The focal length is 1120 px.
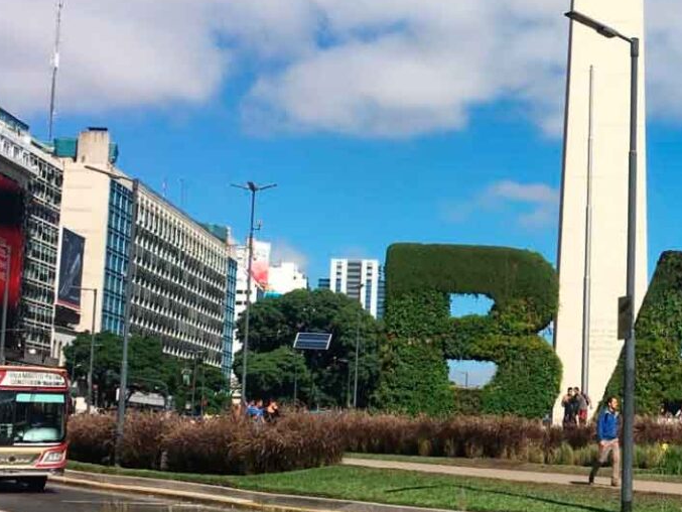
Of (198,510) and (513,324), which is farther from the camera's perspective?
(513,324)

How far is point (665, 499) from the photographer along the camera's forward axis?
1793cm

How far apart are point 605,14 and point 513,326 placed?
12756 mm

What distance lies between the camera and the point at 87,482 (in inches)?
1003

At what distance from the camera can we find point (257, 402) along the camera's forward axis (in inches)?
1303

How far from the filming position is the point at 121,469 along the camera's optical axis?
26818 mm

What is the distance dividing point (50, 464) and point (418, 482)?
7.94m

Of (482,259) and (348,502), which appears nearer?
(348,502)

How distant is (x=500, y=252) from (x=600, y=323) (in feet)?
19.6

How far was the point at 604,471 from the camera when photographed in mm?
24621

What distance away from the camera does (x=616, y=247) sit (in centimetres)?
4178

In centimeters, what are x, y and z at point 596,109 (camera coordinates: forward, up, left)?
(4207, 552, -964)

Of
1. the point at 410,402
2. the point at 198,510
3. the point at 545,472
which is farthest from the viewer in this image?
the point at 410,402

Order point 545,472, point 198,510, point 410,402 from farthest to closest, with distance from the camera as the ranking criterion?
point 410,402
point 545,472
point 198,510

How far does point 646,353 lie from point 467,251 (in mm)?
6795

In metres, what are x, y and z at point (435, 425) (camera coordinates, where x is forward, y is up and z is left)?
(30.51, -4.62, -2.58)

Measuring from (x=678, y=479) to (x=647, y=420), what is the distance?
8.04 meters

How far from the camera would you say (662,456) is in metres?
25.5

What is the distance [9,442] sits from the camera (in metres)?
23.4

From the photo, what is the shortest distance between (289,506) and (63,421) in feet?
24.2

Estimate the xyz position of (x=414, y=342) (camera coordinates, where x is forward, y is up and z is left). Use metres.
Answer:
(37.93, -2.91, -2.49)

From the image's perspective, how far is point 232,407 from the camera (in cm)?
2740

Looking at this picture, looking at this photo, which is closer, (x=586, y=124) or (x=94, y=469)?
(x=94, y=469)
